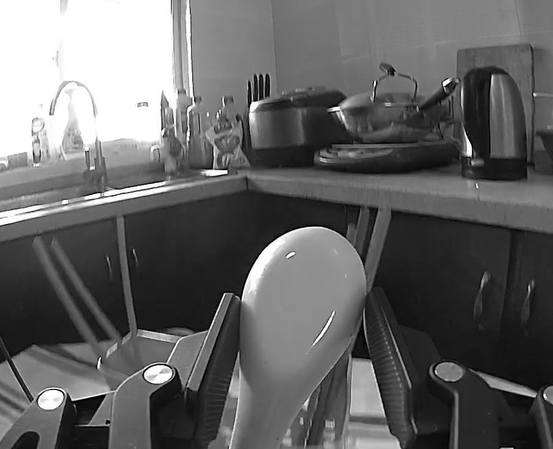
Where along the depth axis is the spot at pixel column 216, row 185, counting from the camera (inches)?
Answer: 38.1
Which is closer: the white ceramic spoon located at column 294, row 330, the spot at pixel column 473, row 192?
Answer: white ceramic spoon located at column 294, row 330
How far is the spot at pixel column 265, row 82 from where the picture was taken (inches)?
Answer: 52.3
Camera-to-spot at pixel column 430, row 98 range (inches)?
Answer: 27.9
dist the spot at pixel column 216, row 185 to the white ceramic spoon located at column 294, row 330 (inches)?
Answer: 34.8
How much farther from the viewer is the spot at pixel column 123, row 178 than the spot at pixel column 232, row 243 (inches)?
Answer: 11.1
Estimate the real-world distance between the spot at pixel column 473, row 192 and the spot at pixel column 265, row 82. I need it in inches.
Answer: 38.9
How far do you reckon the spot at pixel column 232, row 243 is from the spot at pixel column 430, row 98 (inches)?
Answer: 24.9
